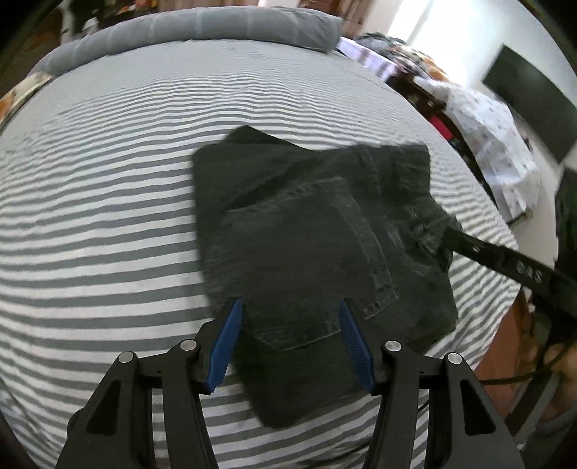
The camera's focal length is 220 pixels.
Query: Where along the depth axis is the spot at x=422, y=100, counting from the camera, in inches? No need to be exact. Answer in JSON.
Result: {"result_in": 49}
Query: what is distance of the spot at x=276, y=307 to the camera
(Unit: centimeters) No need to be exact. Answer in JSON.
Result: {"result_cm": 13}
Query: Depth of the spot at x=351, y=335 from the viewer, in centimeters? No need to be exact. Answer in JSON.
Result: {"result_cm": 9}
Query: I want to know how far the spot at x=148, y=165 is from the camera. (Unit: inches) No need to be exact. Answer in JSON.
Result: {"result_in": 7}
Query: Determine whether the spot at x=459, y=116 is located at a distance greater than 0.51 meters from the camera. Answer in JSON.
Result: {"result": true}
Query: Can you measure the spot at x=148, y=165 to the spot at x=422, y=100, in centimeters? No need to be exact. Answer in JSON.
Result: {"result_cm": 192}
